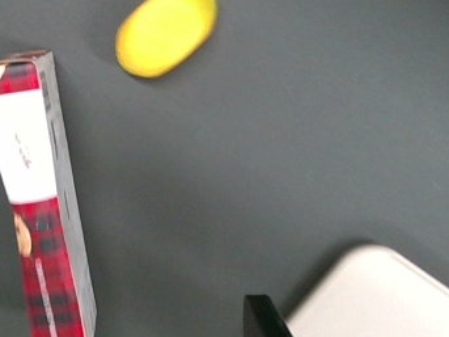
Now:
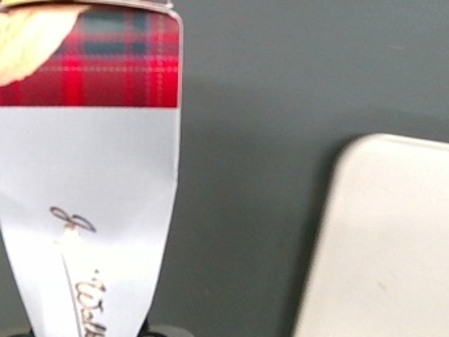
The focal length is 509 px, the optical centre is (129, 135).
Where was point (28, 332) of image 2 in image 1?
on the gripper
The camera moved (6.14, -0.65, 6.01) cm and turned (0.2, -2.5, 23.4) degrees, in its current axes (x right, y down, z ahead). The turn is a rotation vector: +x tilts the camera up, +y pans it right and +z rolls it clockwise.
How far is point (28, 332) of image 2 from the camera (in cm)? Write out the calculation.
In image 1: it moves with the camera, so can't triangulate
Estimated depth ~ 12.2 cm
